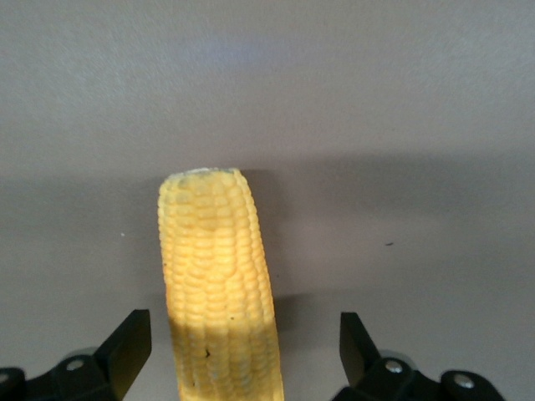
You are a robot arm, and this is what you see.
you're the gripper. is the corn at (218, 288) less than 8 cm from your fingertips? Yes.
